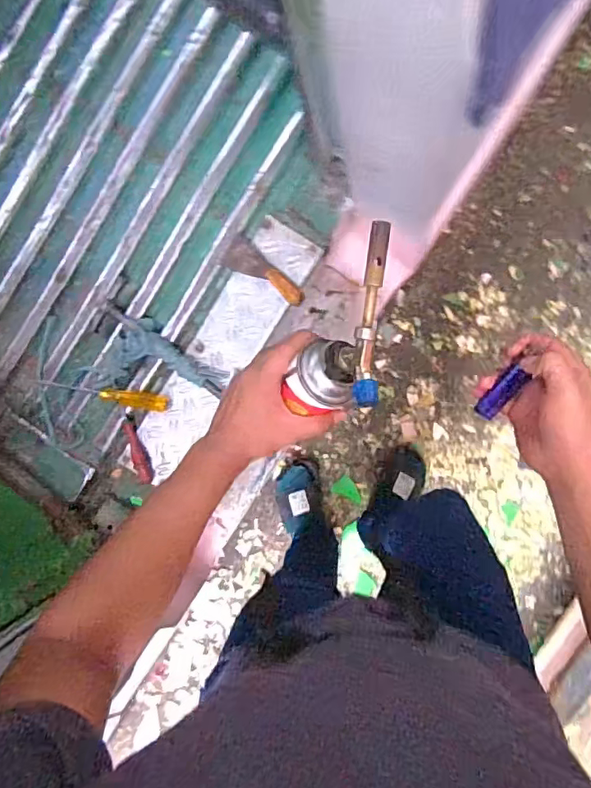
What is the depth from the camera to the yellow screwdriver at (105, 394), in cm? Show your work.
Edges: (39, 384), (169, 399)
True span across the view ≈ 21.6 cm
Apparent span = √((169 - 39)² + (399 - 384)²) = 131 px
Focal length ≈ 540 px
Depth = focal length × true span / apparent span = 540 × 21.6 / 131 = 89.0 cm
